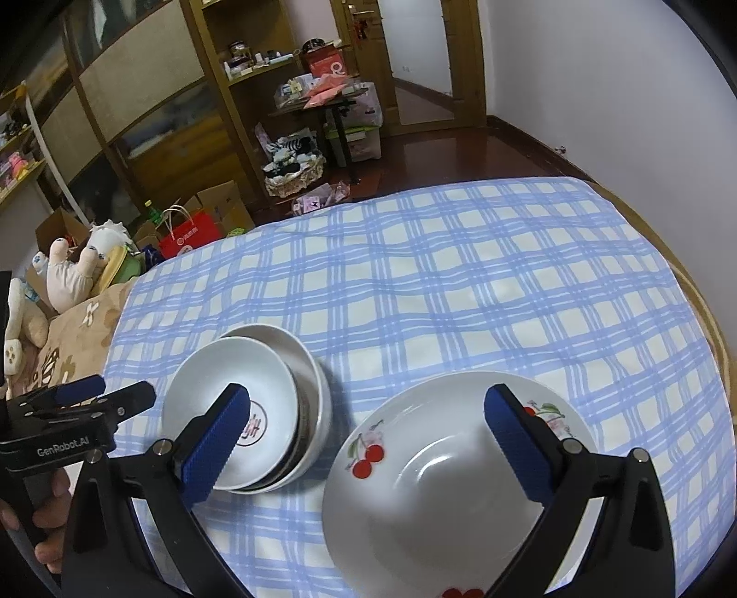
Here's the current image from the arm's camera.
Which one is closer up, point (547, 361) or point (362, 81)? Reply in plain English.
Looks like point (547, 361).

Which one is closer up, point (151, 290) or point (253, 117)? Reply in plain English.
Looks like point (151, 290).

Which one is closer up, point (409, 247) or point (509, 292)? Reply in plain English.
Looks like point (509, 292).

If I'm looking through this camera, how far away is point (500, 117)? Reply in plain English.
It's about 1.531 m away.

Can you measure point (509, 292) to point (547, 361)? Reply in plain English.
Just about 0.084 m.

